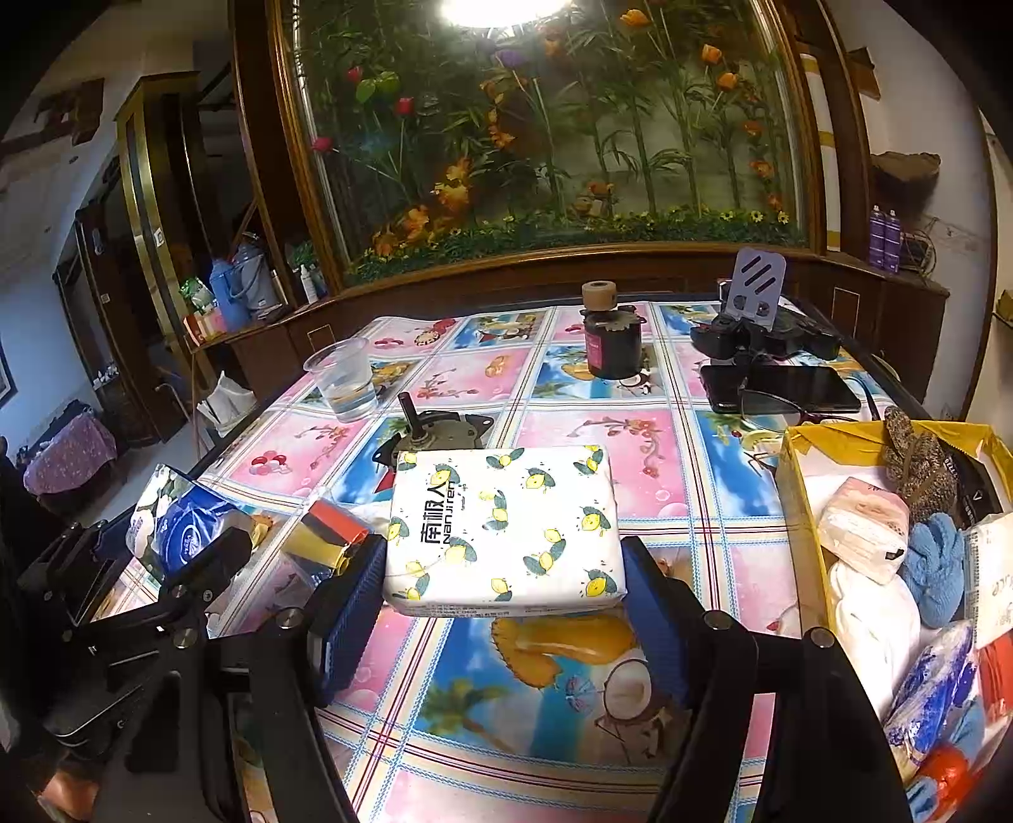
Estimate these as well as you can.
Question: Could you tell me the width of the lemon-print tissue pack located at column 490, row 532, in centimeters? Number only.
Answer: 6.9

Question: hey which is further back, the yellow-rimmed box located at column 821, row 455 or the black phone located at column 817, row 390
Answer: black phone

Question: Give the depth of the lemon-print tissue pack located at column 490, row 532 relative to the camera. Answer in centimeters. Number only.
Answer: 11.2

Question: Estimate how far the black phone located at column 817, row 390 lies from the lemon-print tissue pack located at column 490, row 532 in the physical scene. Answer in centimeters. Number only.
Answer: 35.1

